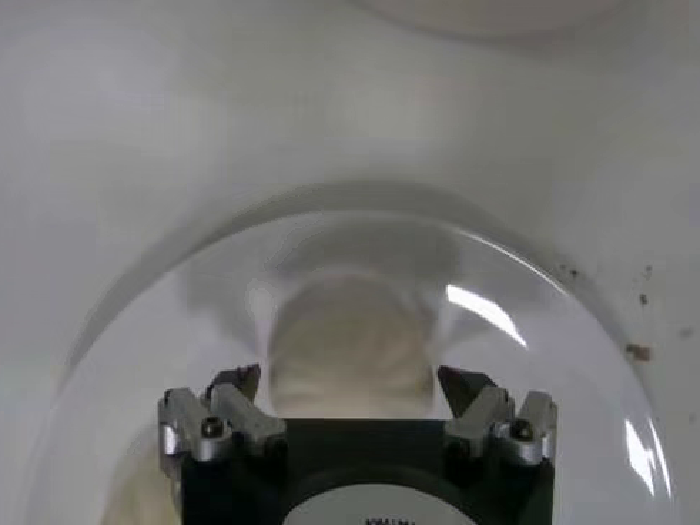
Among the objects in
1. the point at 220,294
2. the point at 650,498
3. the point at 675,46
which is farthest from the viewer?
the point at 675,46

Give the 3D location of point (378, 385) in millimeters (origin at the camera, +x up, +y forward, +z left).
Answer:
(-63, 243, -14)

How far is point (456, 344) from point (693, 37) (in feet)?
0.76

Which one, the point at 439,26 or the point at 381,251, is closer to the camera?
the point at 381,251

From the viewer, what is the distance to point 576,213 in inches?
10.71

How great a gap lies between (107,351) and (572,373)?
0.23 meters

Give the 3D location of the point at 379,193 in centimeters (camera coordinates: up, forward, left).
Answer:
(3.8, 26.2, -1.6)

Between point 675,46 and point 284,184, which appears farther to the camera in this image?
point 675,46

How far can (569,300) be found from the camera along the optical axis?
24.8 centimetres

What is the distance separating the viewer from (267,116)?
25.9cm

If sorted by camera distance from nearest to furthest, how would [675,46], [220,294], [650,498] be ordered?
[220,294], [650,498], [675,46]

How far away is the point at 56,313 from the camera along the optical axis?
0.779 ft

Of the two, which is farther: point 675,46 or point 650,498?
point 675,46

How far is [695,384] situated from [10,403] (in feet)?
1.21

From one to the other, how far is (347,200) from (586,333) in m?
0.14

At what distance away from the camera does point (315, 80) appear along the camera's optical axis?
0.865 ft

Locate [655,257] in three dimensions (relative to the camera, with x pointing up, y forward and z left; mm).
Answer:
(3, 275, -173)

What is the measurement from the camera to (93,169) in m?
0.25

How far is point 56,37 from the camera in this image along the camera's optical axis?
25.1 centimetres

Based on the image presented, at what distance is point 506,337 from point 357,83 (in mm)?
161

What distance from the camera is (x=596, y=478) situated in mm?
254

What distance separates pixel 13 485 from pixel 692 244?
15.29 inches

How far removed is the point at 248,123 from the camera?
258mm
